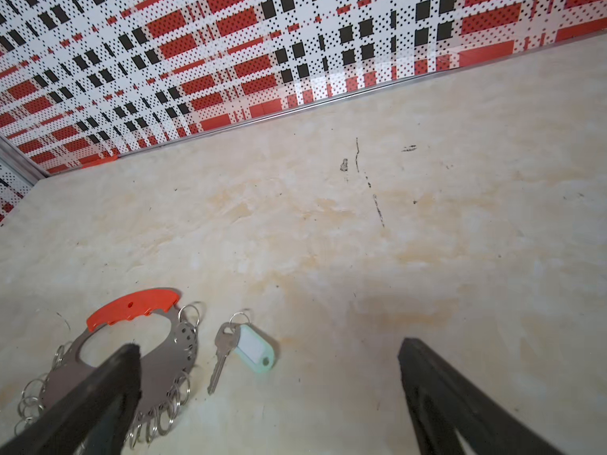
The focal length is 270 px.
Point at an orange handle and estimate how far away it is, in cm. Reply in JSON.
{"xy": [137, 303], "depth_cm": 30.1}
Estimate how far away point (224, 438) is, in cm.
19.6
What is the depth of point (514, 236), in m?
0.217
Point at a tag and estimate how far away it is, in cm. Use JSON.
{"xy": [254, 349], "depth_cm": 22.4}
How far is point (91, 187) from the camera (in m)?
0.540
